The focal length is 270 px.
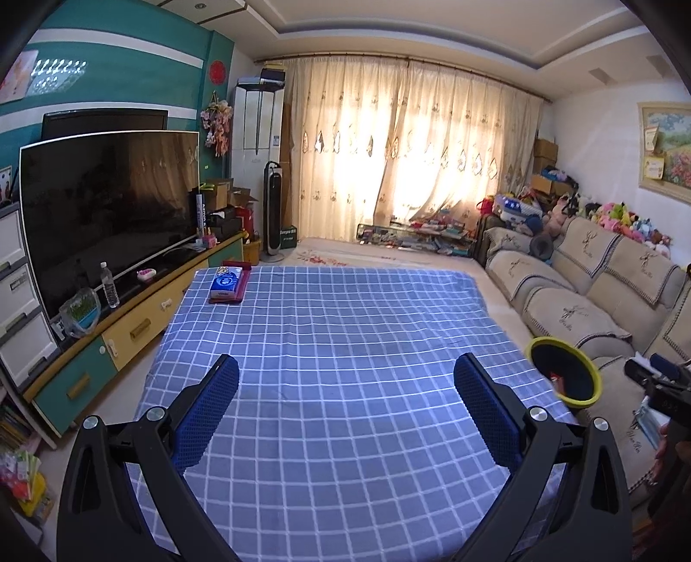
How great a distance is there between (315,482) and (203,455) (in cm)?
11.9

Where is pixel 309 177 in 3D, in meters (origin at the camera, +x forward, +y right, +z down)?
(2.806, -0.380, -1.206)

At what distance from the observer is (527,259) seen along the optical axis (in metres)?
1.736

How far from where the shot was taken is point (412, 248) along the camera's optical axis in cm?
261.6

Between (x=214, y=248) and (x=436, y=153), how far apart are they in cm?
239.4

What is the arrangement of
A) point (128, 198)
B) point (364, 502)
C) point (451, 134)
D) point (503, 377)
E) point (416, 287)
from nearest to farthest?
point (364, 502) → point (503, 377) → point (416, 287) → point (128, 198) → point (451, 134)

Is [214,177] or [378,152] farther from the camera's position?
[378,152]

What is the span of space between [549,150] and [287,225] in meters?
3.187

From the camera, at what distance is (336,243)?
268.4cm

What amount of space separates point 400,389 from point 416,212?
9.115ft

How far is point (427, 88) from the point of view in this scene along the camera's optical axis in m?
2.196

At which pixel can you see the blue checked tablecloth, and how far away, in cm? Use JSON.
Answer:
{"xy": [337, 328], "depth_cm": 44.4}

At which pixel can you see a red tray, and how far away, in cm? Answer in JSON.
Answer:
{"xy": [243, 283], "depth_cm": 52.8}

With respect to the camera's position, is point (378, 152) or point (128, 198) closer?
point (128, 198)

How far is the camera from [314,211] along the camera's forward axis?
116.09 inches

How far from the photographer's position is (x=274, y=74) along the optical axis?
1969mm

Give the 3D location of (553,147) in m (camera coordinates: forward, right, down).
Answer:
(2.005, 2.375, -1.559)

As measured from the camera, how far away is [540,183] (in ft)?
6.694

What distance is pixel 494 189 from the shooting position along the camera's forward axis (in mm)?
2559
